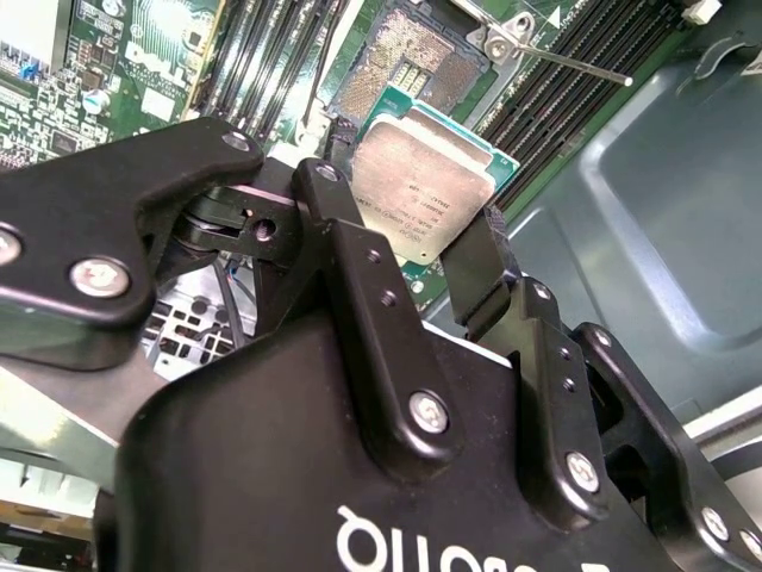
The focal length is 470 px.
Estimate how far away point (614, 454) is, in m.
0.109
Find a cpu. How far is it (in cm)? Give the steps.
Pixel: (429, 184)
Endpoints: (357, 143), (473, 219)
Size in the image = sqrt((473 - 357)^2 + (219 - 143)^2) = 139 px
Real size ≈ 4.4 cm
Distance = focal length * real size / size in the image = 470 * 4.4 / 139 = 14.9 cm
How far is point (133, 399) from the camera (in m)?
0.064
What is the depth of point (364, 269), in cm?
8.6
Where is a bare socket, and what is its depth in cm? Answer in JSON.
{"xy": [406, 58], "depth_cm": 19.9}
